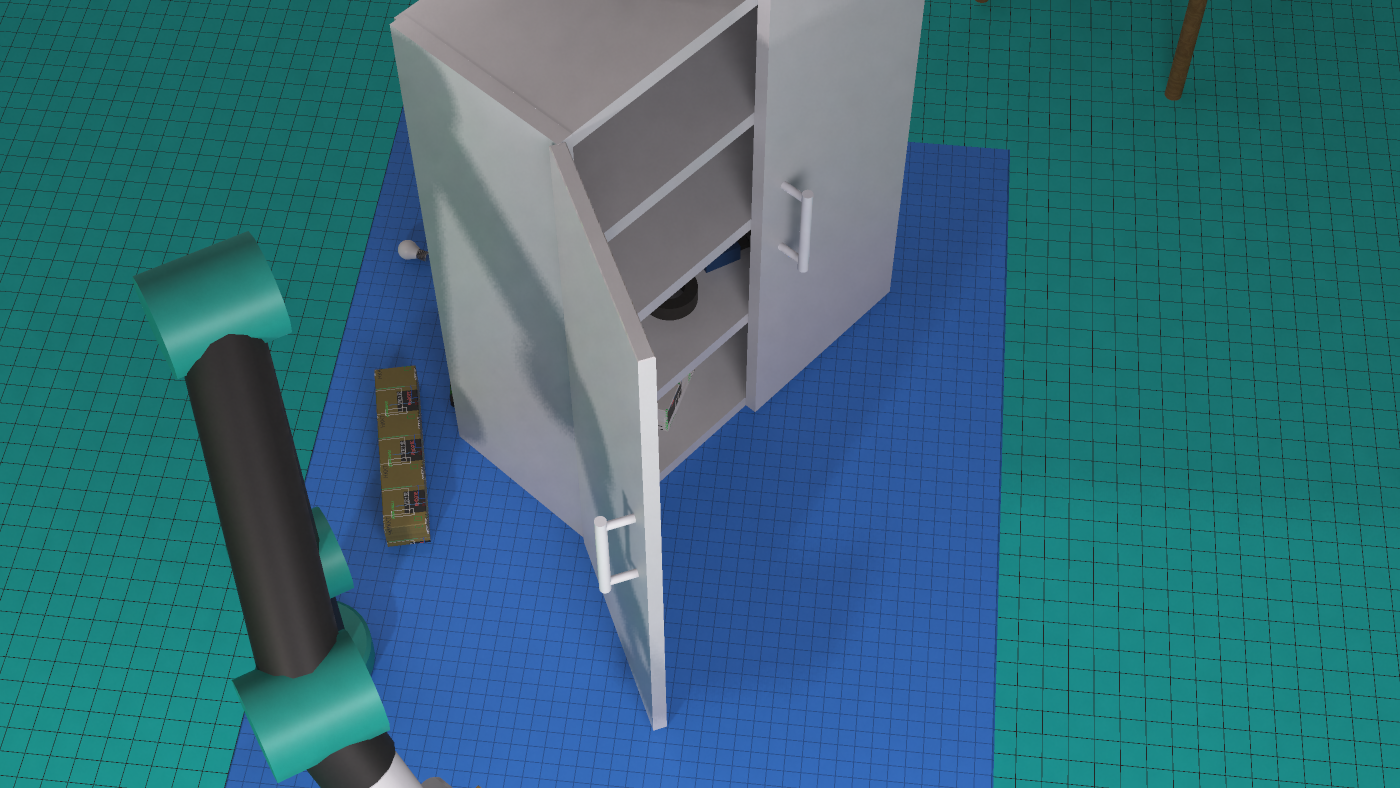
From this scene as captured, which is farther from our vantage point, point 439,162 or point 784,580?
point 784,580

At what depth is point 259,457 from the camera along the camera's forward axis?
150.1 cm

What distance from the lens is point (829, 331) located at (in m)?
2.244

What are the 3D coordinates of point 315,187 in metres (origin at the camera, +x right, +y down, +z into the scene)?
(-0.619, -0.333, 3.304)

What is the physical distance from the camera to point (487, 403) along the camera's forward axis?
208.3 cm

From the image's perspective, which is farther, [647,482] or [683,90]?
[683,90]

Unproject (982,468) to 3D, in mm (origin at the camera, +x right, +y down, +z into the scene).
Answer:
(300, 79, 2176)

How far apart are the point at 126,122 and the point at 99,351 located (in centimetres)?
47.3

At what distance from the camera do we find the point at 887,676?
6.668 feet

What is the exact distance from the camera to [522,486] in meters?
2.160

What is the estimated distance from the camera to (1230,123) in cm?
338.5

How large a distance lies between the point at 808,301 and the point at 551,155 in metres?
0.580

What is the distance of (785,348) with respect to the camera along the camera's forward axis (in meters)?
2.177

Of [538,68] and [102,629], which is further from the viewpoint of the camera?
[102,629]

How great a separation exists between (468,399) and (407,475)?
103 millimetres

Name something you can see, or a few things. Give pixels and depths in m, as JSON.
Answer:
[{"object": "box", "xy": [401, 456], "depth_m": 2.141}]

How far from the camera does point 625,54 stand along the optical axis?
66.39 inches

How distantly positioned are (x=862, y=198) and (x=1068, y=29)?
1540 millimetres
